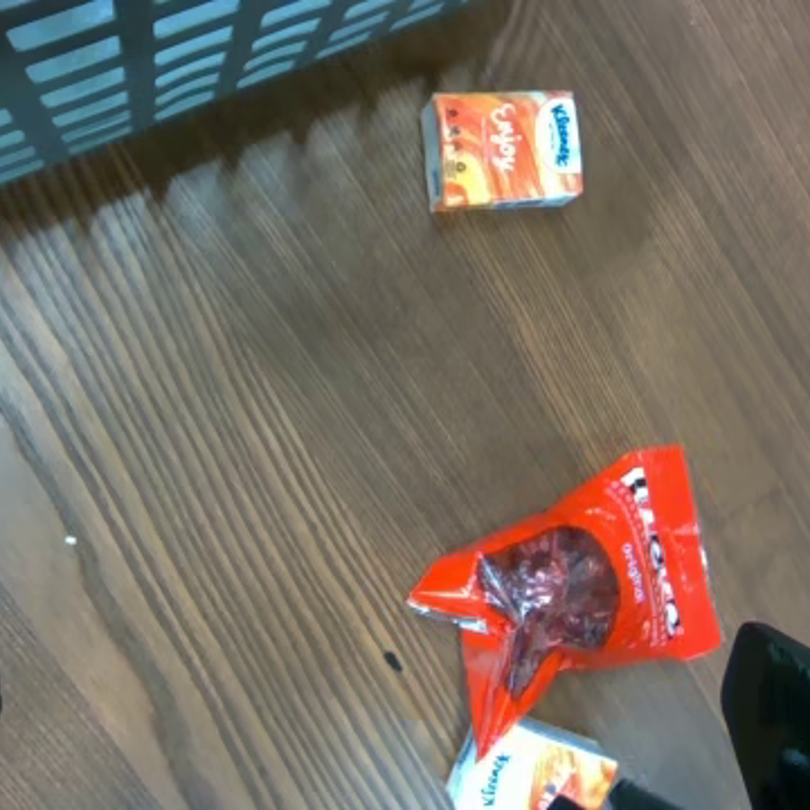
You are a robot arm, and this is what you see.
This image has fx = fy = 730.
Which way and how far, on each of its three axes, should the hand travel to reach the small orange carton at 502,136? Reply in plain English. The fingertips need to go 6.9 centimetres to the right, 3.5 centimetres up and 30.1 centimetres forward.
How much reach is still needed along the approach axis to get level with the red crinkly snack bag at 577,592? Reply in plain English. About 20.0 centimetres along the axis.
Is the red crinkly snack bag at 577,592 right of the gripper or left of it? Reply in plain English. Right, no doubt.
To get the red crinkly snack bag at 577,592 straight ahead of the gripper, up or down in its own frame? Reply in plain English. To aim directly at the red crinkly snack bag at 577,592, the end effector must shift, in its own frame, down.
